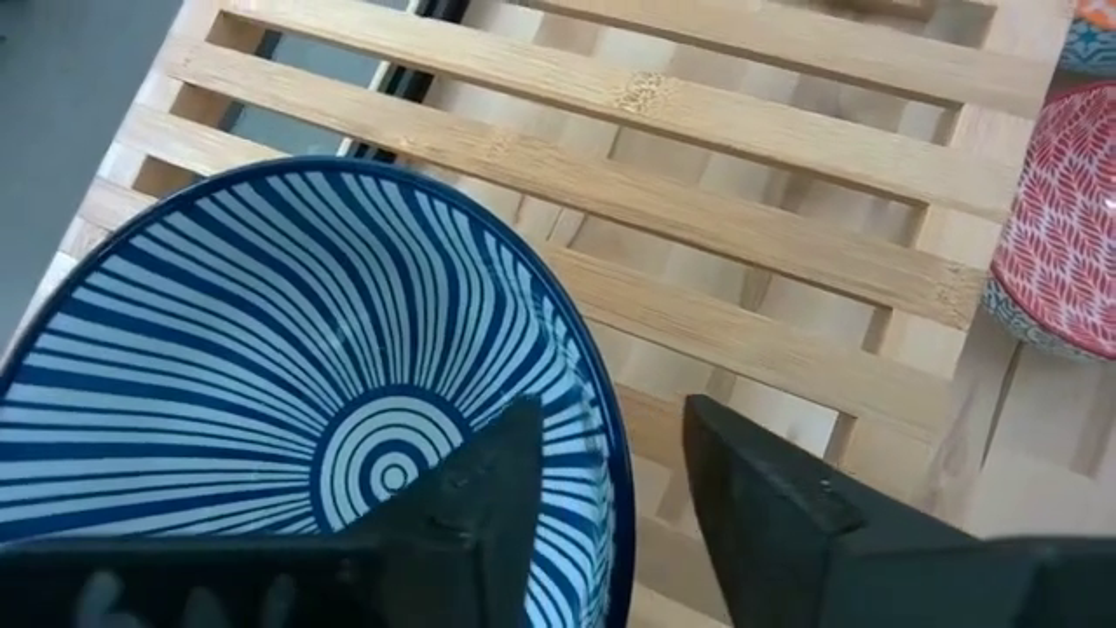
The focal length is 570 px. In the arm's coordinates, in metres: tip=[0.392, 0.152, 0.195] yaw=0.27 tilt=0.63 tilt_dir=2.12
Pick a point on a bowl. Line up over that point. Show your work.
Bowl: at (572, 457)
Where the gripper would land: (614, 417)
Offset right in the image ≈ -0.009 m
Offset up in the image ≈ -0.007 m
Image right, in the arm's axes = (cos(yaw), sin(yaw)) = (cos(0.27), sin(0.27)) = (0.964, 0.267)
Image up, in the arm's axes = (-sin(yaw), cos(yaw)) = (-0.267, 0.964)
Move = offset right × image right + offset up × image up = -0.009 × (0.964, 0.267) + (-0.007) × (-0.267, 0.964) = (-0.007, -0.009) m
Target = tip + move = (0.392, 0.152) + (-0.007, -0.009) = (0.385, 0.143) m
Length of the move = √((-0.007)² + (-0.009)²) = 0.011 m
Lined up already (within 0.02 m)? 0.011 < 0.02, so yes
